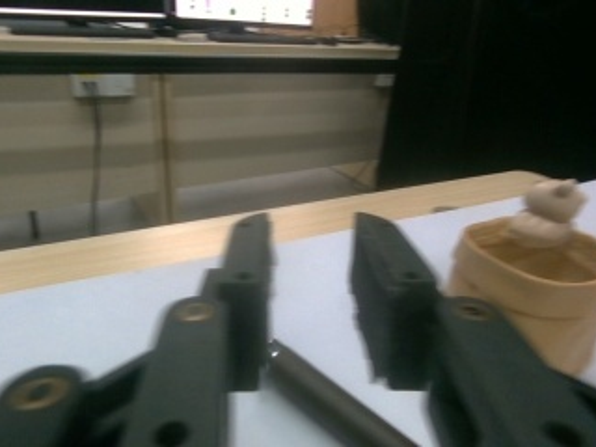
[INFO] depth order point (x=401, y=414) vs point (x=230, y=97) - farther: Point (x=230, y=97).
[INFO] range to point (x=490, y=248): 24 cm.
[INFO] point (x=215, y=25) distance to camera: 156 cm.
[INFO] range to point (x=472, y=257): 20 cm.
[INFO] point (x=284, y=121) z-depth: 156 cm.
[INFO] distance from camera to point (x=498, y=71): 133 cm.
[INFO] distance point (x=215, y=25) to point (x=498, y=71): 103 cm.
